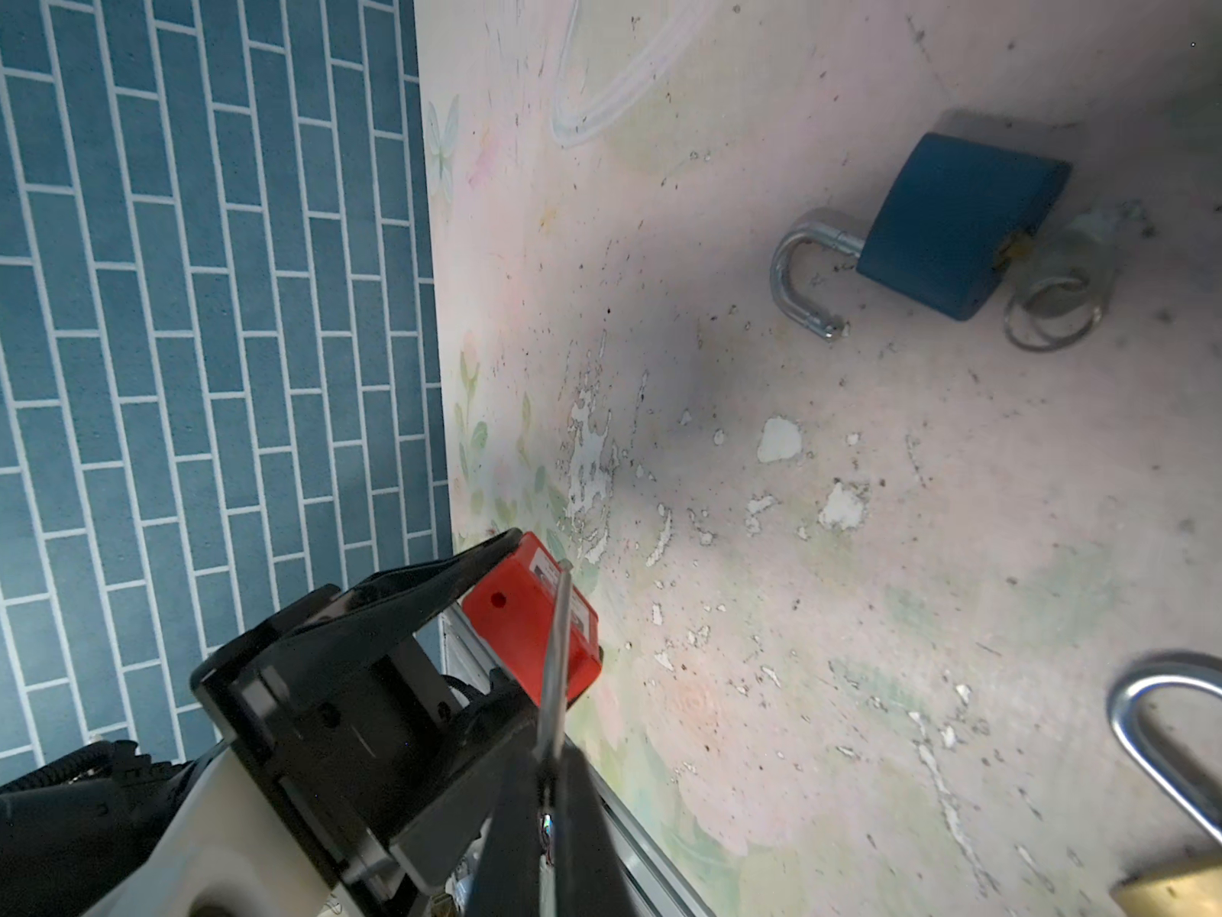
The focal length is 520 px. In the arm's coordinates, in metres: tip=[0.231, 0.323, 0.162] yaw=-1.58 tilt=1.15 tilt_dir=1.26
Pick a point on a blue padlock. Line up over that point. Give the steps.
Blue padlock: at (974, 196)
Spot straight below the gripper: (976, 615)
Offset right in the picture: about -0.008 m
Offset up in the picture: about 0.111 m
Picture right, in the arm's axes = (cos(yaw), sin(yaw)) = (cos(-1.58), sin(-1.58)) = (-0.009, -1.000)
Picture up, in the arm's axes = (-sin(yaw), cos(yaw)) = (1.000, -0.009)
Move = offset right * picture right + offset up * picture up = -0.008 * (-0.009, -1.000) + 0.111 * (1.000, -0.009) = (0.111, 0.007) m
Goal = tip + move = (0.231, 0.323) + (0.111, 0.007) = (0.342, 0.330) m
Distance to move = sqrt(0.111^2 + 0.007^2) = 0.111 m
Lined up to begin with (within 0.02 m)? 0.111 >= 0.02, so no
